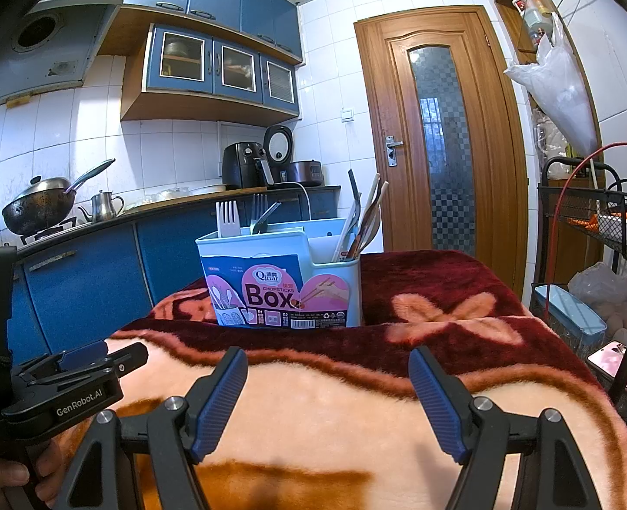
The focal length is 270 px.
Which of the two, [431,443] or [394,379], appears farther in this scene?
[394,379]

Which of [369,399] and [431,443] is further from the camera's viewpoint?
[369,399]

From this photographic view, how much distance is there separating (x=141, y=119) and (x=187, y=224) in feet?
2.625

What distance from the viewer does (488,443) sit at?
4.7 cm

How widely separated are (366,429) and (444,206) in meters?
1.429

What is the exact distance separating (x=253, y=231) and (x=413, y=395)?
0.259m

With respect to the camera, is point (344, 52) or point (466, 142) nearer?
point (466, 142)

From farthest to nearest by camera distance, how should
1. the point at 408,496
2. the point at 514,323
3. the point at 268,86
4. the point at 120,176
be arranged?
the point at 268,86 → the point at 120,176 → the point at 514,323 → the point at 408,496

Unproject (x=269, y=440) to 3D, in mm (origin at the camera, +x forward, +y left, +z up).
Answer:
(138, 30, -116)

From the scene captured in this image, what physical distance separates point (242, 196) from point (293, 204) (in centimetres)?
33.7

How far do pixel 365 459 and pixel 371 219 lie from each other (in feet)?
0.651

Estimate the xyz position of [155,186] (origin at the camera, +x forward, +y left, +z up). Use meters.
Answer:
(1.158, 0.806, 0.362)

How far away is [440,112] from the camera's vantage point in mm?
1200

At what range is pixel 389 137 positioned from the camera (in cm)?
138.7

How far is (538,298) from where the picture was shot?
369mm

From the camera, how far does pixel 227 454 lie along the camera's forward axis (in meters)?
0.125

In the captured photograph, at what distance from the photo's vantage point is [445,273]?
1.277 feet

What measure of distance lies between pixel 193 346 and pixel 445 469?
0.268m

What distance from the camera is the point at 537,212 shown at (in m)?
1.034

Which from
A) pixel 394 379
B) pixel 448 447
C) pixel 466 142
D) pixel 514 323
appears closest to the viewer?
pixel 448 447

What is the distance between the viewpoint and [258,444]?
0.134m

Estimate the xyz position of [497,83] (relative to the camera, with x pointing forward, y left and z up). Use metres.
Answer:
(0.963, -0.966, 0.968)

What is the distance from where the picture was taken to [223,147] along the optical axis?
1.511 m
